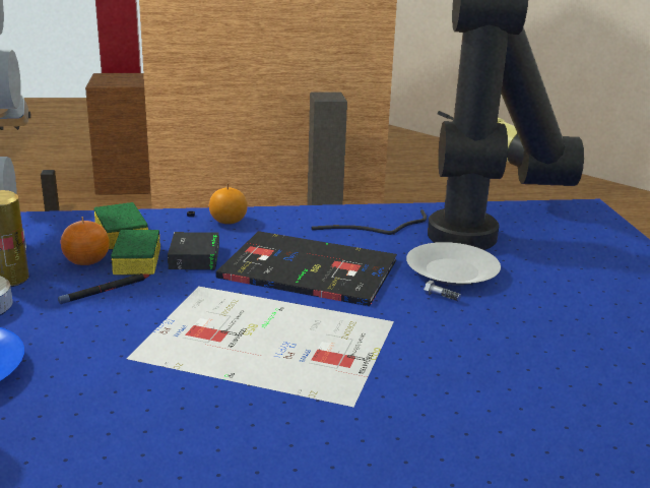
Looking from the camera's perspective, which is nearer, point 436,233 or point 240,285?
point 240,285

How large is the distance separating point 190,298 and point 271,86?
186.9 centimetres

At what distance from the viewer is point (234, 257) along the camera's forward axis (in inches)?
49.42

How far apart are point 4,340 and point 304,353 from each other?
14.90 inches

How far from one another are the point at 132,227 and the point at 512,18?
67.2cm

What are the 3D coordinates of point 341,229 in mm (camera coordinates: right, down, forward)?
(29, -26, 1399)

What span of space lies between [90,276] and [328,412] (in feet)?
1.583

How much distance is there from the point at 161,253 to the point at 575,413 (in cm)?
68.3

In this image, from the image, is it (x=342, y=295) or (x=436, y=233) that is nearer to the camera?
(x=342, y=295)

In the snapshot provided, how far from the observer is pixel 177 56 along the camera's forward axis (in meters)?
2.813

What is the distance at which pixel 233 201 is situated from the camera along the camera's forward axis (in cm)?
136.8

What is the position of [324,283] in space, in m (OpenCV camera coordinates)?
(-0.001, 0.058, 1.186)

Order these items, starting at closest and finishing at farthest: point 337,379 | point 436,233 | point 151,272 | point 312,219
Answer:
point 337,379 → point 151,272 → point 436,233 → point 312,219

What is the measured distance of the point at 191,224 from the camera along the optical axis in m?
1.398

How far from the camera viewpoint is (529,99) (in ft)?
4.329

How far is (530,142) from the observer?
140.2cm

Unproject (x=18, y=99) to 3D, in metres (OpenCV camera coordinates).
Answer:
(-0.491, -0.232, 1.281)

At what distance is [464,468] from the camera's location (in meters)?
0.837

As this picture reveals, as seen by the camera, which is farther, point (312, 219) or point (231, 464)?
point (312, 219)

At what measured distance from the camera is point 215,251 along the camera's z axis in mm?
1239

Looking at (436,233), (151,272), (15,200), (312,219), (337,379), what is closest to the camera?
(337,379)

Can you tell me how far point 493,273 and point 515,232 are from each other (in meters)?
0.219

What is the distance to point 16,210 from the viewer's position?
1.133 m
